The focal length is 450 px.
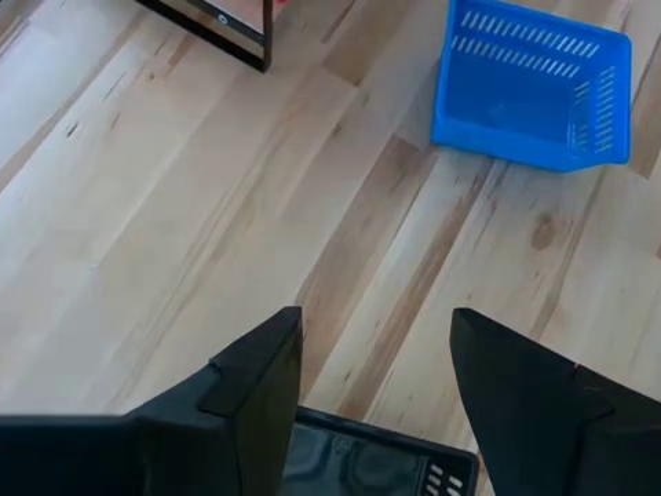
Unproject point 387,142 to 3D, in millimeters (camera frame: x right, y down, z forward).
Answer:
(48, -88, 372)

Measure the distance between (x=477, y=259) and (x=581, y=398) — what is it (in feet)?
1.023

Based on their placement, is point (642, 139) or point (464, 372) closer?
point (464, 372)

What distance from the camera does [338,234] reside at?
0.353 m

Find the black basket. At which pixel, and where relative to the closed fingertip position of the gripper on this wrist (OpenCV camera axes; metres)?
(355,462), offset (0.004, 0.131, 0.203)

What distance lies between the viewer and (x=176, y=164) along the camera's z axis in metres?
0.348

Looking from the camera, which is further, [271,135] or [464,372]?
[271,135]

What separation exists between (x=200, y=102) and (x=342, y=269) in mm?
175

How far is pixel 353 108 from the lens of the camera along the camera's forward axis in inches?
14.73

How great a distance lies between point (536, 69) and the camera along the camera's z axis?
38.8 cm

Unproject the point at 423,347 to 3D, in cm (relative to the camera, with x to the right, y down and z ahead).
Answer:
(7.3, 7.8, 34.6)

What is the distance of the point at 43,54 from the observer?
0.353 m

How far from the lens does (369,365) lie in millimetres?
339

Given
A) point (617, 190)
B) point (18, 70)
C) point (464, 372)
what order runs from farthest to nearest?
point (617, 190) → point (18, 70) → point (464, 372)

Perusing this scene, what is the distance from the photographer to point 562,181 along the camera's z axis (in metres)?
0.382

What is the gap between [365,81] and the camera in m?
0.380

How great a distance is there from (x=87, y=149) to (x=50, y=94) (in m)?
0.053

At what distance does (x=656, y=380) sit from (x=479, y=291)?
0.168 m
